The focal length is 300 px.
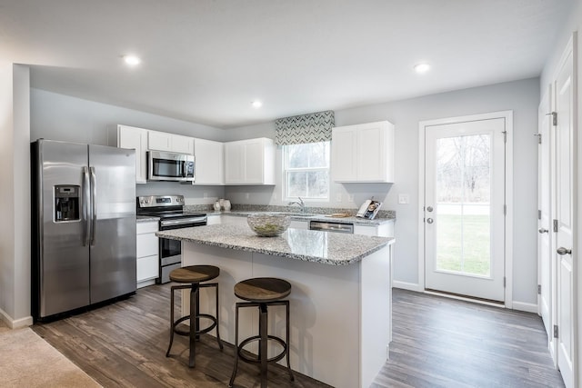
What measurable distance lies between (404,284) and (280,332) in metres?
2.35

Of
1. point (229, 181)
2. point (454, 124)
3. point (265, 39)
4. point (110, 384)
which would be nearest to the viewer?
point (110, 384)

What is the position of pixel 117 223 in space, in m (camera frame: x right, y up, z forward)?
(-1.97, -0.33, 3.44)

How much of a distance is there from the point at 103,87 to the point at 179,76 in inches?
40.6

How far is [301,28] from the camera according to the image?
7.25ft

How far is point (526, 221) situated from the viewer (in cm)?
323

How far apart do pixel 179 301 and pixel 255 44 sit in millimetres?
2817

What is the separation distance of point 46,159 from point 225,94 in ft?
6.45

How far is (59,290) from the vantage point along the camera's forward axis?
2994mm

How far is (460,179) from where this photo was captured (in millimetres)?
3570

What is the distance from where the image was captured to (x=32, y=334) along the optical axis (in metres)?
2.71

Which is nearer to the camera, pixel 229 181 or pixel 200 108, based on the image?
pixel 200 108

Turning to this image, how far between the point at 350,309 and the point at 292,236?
785mm

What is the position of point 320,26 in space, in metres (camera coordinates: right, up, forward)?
(0.21, 1.21, 2.18)

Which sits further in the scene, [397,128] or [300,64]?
[397,128]

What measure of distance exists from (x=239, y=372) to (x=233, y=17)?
247cm

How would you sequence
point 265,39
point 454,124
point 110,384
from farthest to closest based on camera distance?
point 454,124 → point 265,39 → point 110,384

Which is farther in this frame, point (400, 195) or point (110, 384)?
point (400, 195)

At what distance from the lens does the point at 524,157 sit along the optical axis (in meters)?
3.23

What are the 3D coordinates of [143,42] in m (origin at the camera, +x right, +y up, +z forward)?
(-1.17, 1.21, 2.40)

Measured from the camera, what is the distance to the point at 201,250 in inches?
106

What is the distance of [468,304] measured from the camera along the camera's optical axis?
11.1 feet

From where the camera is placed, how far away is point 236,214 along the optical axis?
4898 millimetres
